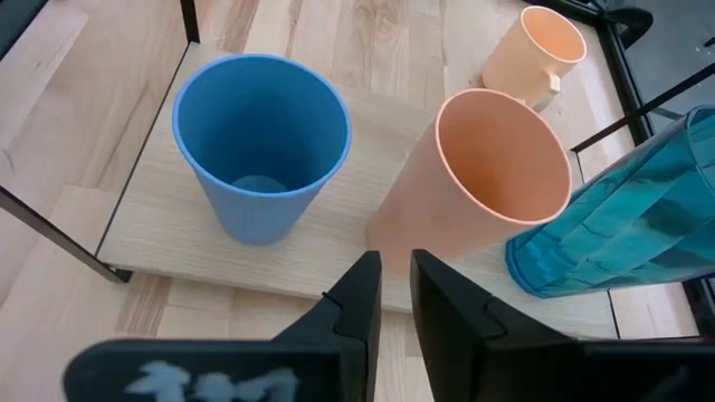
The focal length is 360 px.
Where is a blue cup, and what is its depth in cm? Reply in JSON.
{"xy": [261, 122], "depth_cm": 22.0}
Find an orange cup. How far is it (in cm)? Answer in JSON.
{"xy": [483, 184], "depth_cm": 23.0}
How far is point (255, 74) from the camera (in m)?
0.189
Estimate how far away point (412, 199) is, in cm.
19.3
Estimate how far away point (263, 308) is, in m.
0.273
